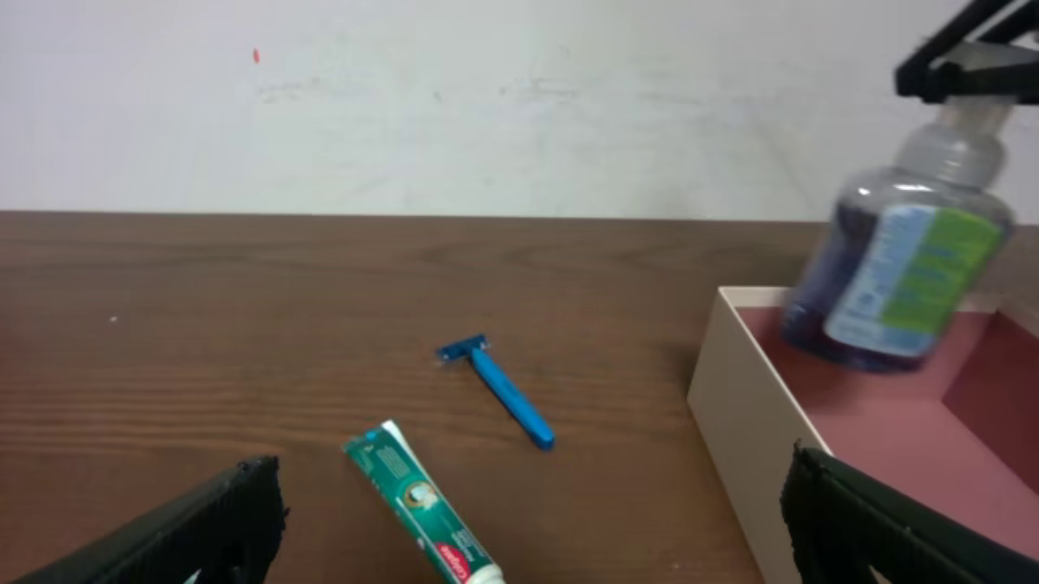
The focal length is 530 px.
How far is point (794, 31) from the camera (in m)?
0.536
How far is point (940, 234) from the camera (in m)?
0.233
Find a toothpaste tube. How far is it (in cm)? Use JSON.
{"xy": [380, 453], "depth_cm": 29.8}
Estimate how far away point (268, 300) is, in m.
0.448
